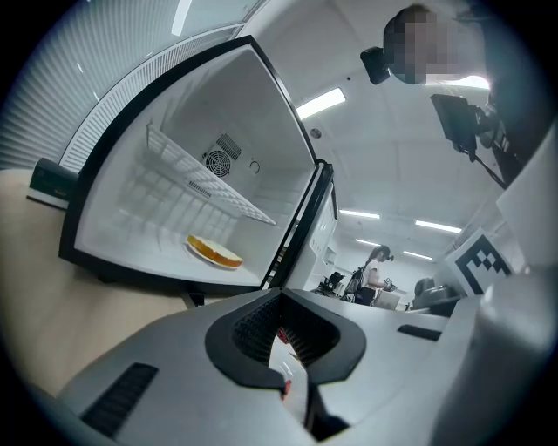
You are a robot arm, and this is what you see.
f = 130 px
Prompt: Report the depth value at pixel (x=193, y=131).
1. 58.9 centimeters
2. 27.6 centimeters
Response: 2

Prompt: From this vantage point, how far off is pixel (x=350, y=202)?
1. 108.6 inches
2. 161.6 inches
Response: 2

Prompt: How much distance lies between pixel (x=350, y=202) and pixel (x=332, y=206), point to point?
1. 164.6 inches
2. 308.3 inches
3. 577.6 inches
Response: 1

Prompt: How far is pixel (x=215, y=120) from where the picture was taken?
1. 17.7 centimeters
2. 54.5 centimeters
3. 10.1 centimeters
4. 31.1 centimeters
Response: 4

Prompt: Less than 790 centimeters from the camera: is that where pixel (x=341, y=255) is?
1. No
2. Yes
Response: 2

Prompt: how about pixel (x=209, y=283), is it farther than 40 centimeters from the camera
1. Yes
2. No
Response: 2

